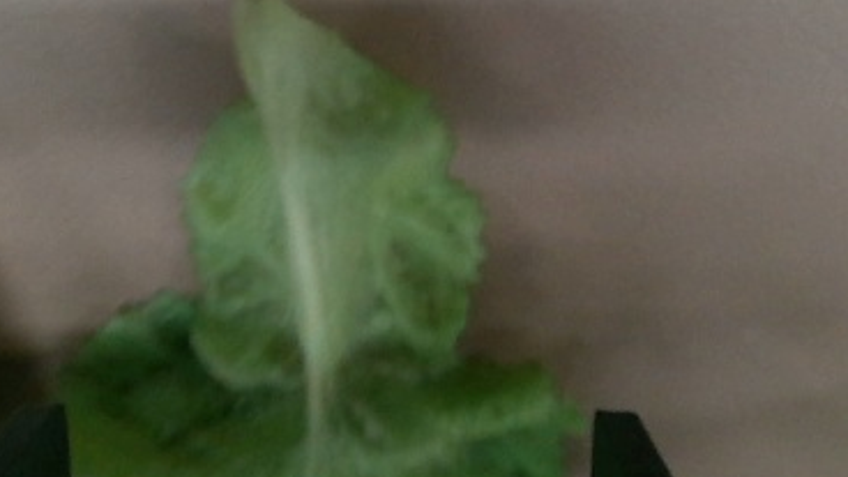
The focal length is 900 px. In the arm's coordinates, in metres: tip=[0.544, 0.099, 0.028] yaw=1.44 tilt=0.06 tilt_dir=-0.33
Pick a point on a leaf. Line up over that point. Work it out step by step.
Leaf: pixel (323, 429)
Where the gripper would land: (342, 403)
Gap right in the picture ~ -0.004 m
Gap up in the picture ~ -0.006 m
Picture right, in the arm's axes = (cos(yaw), sin(yaw)) = (cos(1.44), sin(1.44)) = (0.130, 0.991)
Picture up, in the arm's axes = (-sin(yaw), cos(yaw)) = (-0.991, 0.130)
Move = gap right * picture right + gap up * picture up = -0.004 * (0.130, 0.991) + (-0.006) * (-0.991, 0.130) = (0.005, -0.005) m
Goal = tip + move = (0.544, 0.099) + (0.005, -0.005) = (0.549, 0.094) m
Distance to move = sqrt(0.005**2 + (-0.005)**2) = 0.007 m
Lined up before moving (within 0.02 m)? 0.007 < 0.02, so yes
